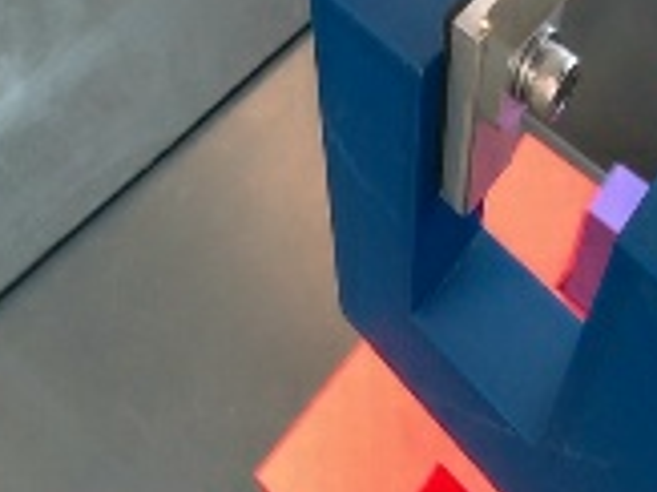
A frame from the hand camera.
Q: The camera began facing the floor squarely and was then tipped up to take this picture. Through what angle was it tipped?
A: approximately 37 deg
